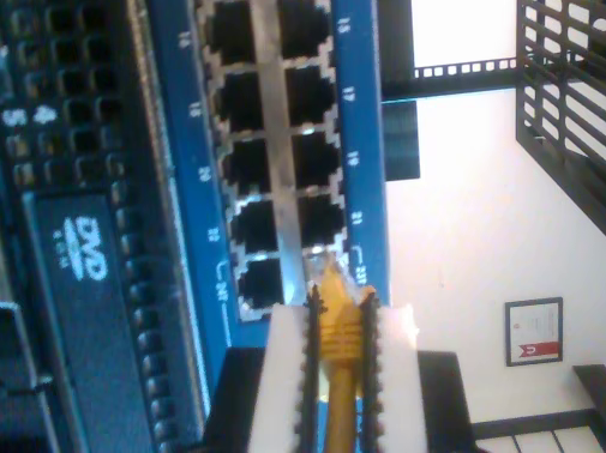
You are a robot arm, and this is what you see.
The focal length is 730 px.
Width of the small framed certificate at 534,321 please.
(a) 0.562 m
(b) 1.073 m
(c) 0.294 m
(c)
